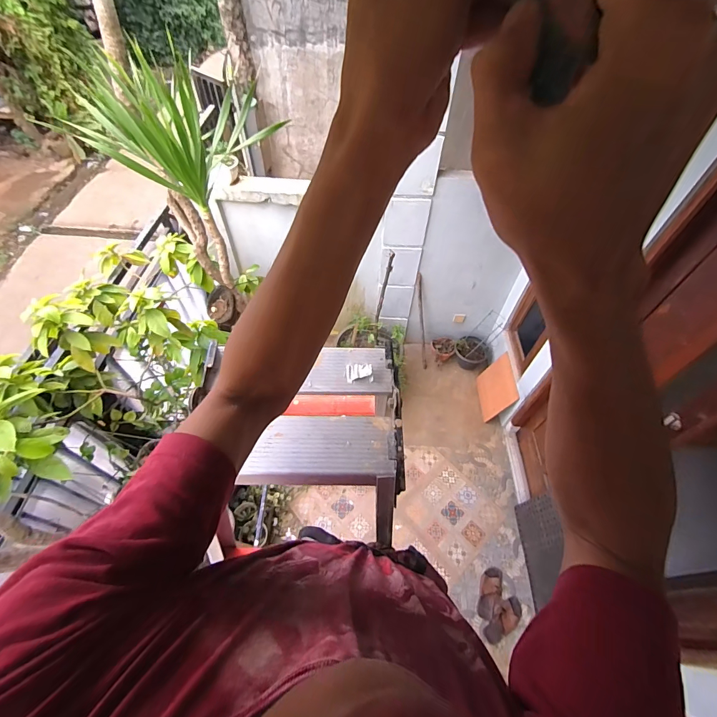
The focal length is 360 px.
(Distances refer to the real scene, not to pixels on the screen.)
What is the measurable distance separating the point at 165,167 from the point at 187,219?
0.659 ft

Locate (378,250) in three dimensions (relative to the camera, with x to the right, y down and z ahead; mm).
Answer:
(135, -720, 2368)

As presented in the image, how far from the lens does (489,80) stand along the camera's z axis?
0.13 m

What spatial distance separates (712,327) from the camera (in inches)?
46.53

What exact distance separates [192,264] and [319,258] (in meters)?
1.63

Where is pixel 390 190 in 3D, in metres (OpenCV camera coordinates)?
(0.019, -0.102, 0.218)

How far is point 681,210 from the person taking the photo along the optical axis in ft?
4.11

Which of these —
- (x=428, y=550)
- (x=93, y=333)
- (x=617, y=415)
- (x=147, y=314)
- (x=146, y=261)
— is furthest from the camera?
(x=428, y=550)

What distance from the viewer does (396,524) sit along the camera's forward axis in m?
2.25

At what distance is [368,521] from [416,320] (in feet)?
4.92

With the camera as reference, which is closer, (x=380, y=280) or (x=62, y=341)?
(x=62, y=341)

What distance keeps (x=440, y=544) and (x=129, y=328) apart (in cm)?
208.9

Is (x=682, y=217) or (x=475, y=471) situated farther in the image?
(x=475, y=471)

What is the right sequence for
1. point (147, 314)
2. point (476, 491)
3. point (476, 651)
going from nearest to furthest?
point (476, 651) < point (147, 314) < point (476, 491)

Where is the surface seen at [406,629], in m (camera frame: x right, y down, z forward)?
(0.036, 0.203, 0.267)

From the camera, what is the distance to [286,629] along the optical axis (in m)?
0.23

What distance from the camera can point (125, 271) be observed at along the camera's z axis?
1694 millimetres

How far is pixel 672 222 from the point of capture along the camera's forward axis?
1285 mm

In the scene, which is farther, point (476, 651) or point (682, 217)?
point (682, 217)

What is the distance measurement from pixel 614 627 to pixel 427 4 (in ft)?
1.17

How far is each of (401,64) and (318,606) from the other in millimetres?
333

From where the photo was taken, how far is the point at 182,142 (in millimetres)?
1152

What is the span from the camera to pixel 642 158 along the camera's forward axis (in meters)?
0.13
